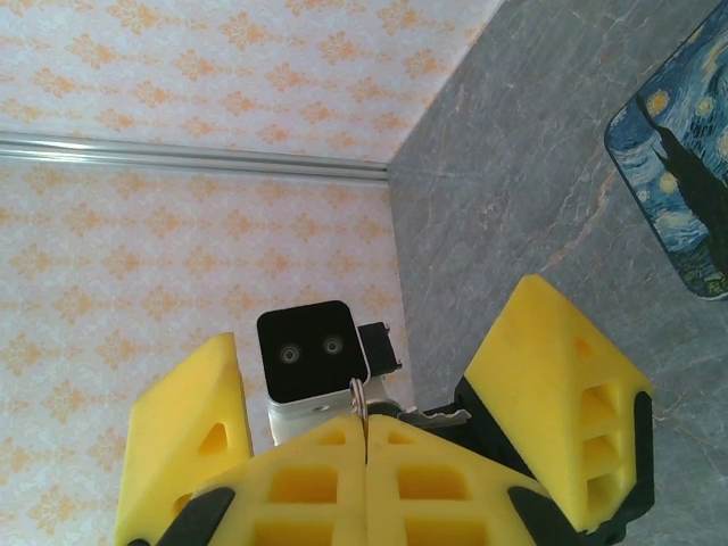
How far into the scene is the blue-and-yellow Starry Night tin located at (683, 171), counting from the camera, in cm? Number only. 23.8
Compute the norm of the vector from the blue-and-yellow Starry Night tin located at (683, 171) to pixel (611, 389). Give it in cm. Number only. 19.1
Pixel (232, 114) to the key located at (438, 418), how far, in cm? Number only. 67.4
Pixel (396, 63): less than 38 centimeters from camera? no
